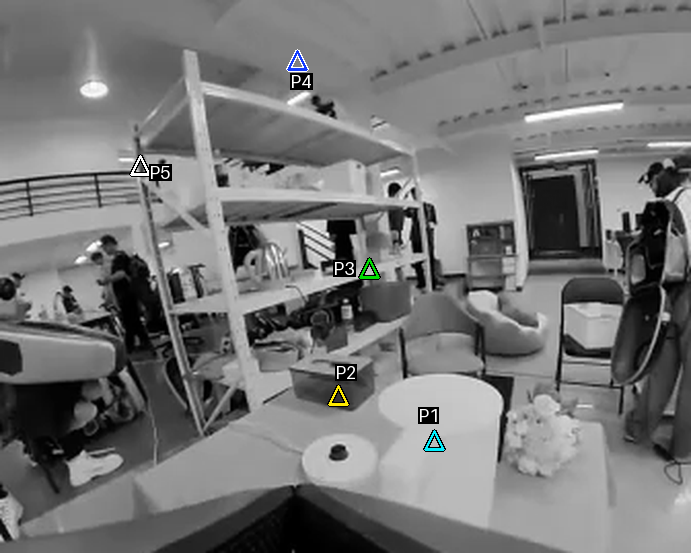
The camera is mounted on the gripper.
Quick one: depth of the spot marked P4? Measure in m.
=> 2.35 m.
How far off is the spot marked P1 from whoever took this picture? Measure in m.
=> 0.26 m.
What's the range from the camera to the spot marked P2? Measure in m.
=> 0.77 m.
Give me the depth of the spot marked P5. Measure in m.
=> 1.36 m.
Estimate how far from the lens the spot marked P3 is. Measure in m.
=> 1.88 m.
